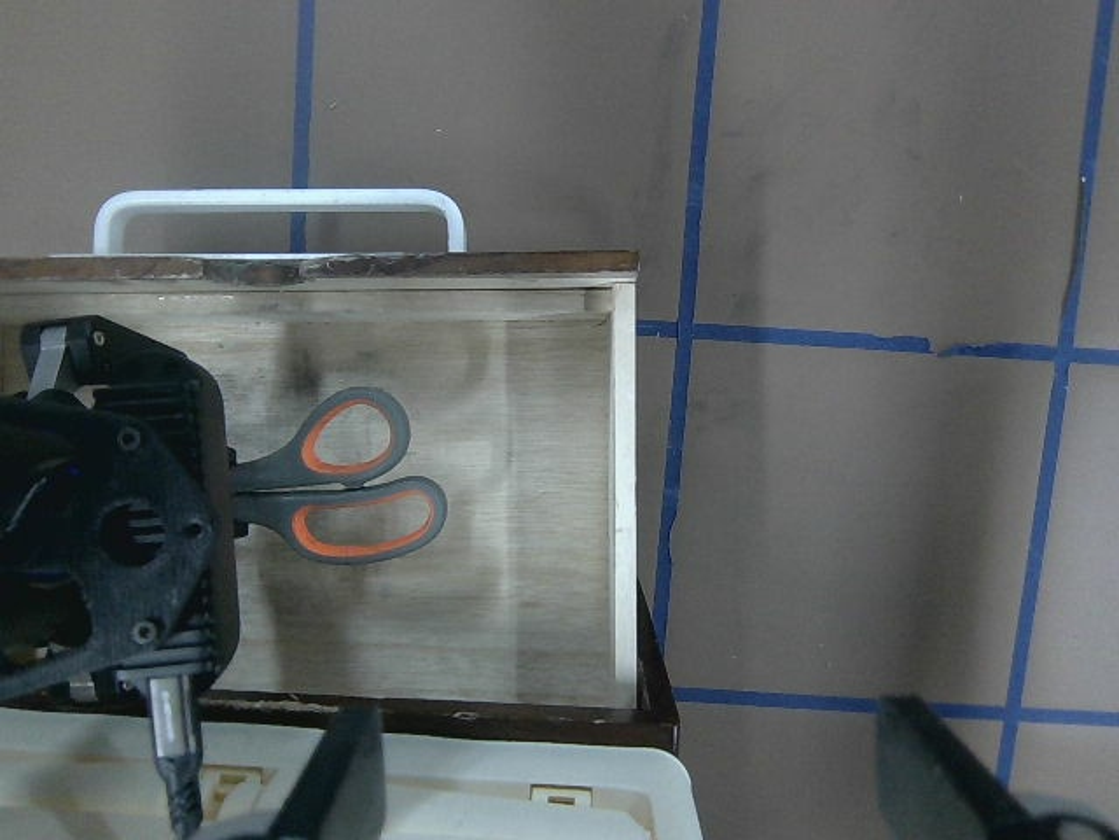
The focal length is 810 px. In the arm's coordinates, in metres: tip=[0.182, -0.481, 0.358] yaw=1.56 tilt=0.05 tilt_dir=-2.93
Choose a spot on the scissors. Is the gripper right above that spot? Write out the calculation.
Scissors: pixel (266, 497)
Spot straight below the gripper: (594, 507)
Gap right in the picture ≈ -0.141 m
Gap up in the picture ≈ 0.015 m
Picture right, in the arm's axes = (cos(yaw), sin(yaw)) = (cos(1.56), sin(1.56)) = (0.011, 1.000)
Picture up, in the arm's axes = (-sin(yaw), cos(yaw)) = (-1.000, 0.011)
Move = gap right × picture right + gap up × picture up = -0.141 × (0.011, 1.000) + 0.015 × (-1.000, 0.011) = (-0.017, -0.141) m
New position = tip + move = (0.182, -0.481) + (-0.017, -0.141) = (0.165, -0.622) m
Length of the move = √((-0.017)² + (-0.141)²) = 0.142 m
Lined up (within 0.02 m)? 0.142 ≥ 0.02, so no
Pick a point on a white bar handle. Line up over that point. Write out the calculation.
White bar handle: pixel (123, 209)
Spot straight below the gripper: (594, 507)
Gap right in the picture ≈ -0.212 m
Gap up in the picture ≈ 0.145 m
Picture right, in the arm's axes = (cos(yaw), sin(yaw)) = (cos(1.56), sin(1.56)) = (0.011, 1.000)
Picture up, in the arm's axes = (-sin(yaw), cos(yaw)) = (-1.000, 0.011)
Move = gap right × picture right + gap up × picture up = -0.212 × (0.011, 1.000) + 0.145 × (-1.000, 0.011) = (-0.147, -0.210) m
New position = tip + move = (0.182, -0.481) + (-0.147, -0.210) = (0.035, -0.691) m
Length of the move = √((-0.147)² + (-0.210)²) = 0.256 m
Lined up before moving (within 0.02 m)? 0.256 ≥ 0.02, so no
